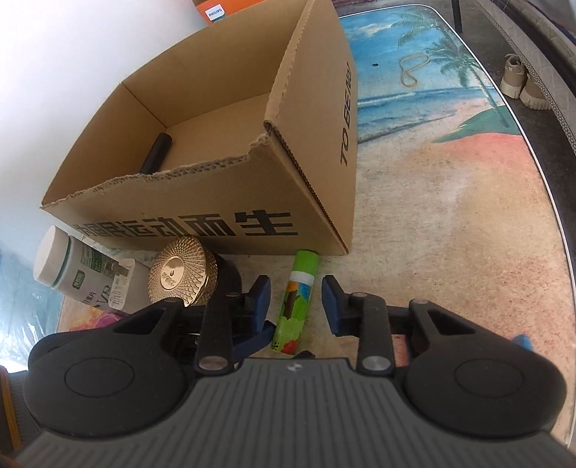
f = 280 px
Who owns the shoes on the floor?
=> I can't tell who owns the shoes from this photo.
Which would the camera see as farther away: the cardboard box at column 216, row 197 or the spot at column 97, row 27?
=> spot at column 97, row 27
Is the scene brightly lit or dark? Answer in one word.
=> Bright
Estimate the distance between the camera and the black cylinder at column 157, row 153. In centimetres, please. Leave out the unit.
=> 32.9
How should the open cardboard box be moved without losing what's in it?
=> Keep it upright and level, supporting it from underneath so nothing falls out of the open top.
